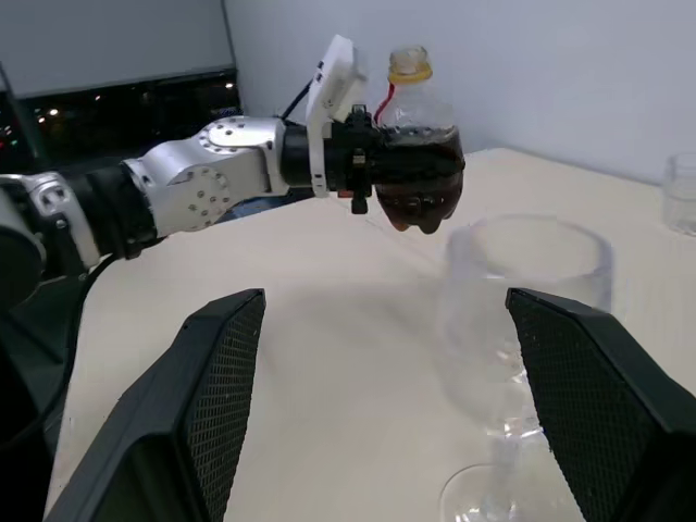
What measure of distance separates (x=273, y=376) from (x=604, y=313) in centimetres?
33.5

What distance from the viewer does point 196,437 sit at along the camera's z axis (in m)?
0.061

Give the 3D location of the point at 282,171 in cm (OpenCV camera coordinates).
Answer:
(-4.2, -7.5, 35.1)

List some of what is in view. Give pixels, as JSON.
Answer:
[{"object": "wine glass", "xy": [479, 326]}]

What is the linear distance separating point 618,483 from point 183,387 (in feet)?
0.215

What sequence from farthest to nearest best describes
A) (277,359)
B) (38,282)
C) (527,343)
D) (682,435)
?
(277,359), (38,282), (527,343), (682,435)

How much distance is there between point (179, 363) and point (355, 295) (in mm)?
423

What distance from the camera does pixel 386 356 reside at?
0.389 metres

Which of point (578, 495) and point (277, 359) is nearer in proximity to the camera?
point (578, 495)

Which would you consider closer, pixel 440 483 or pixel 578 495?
pixel 578 495

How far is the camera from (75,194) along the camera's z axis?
28.7 cm

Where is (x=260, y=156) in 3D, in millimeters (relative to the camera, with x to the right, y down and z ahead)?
(-58, -85, 342)

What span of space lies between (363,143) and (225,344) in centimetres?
28.1

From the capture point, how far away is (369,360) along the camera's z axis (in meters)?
0.388

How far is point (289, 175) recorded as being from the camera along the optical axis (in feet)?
1.150

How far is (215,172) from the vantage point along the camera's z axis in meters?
0.326

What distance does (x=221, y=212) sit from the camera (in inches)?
13.58

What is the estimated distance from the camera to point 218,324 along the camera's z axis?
75mm
